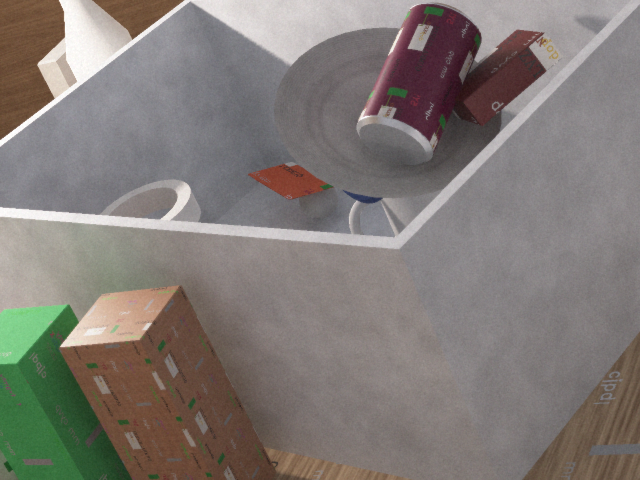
What's the distance from my viewpoint to the ball at (319, 203)?
=> 1.59 m.
Now find how far the box at (504, 75) is from point (54, 90).
=> 2.57 m.
Estimate how far point (429, 135) lies from the can at (419, 83) in the physical scene.
=> 0.04 m.
the depth at point (303, 430)?
=> 1.25 m.
distance the ball at (319, 203) and the card at (290, 180)
=> 0.04 m.
Give the depth of the can at (419, 83) relative to the camera.
=> 1.25 m.
